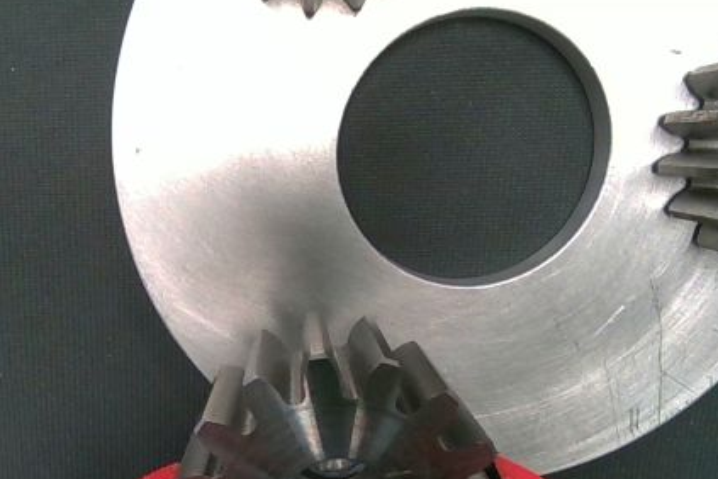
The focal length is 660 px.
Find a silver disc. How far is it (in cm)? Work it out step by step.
Position in the image: (579, 349)
Edges: (119, 190), (676, 190)
Size in the image = 676 − 119 = 557 px
Actual size ≈ 10.6 cm
Distance from the camera = focal length × actual size / size in the image = 660 × 10.6 / 557 = 12.6 cm
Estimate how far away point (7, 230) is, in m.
0.137
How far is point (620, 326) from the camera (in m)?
0.130
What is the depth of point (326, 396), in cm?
8.1
